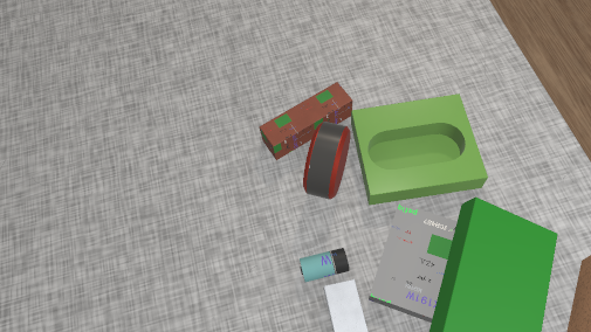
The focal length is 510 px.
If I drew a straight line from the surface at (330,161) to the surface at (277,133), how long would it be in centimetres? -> 10 centimeters
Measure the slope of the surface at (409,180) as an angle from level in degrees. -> 0 degrees
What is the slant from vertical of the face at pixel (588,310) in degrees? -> 0 degrees
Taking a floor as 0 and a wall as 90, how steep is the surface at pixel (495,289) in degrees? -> 17 degrees
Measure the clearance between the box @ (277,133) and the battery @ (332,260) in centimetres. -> 13 centimeters
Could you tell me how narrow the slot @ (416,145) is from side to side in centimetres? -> 5 centimeters
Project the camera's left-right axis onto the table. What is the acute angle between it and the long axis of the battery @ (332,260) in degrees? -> 13 degrees
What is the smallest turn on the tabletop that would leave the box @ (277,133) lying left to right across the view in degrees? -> 32 degrees
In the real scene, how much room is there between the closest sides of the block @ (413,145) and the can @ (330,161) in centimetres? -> 1 centimeter
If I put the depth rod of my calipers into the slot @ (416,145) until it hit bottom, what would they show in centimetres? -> 3 centimeters
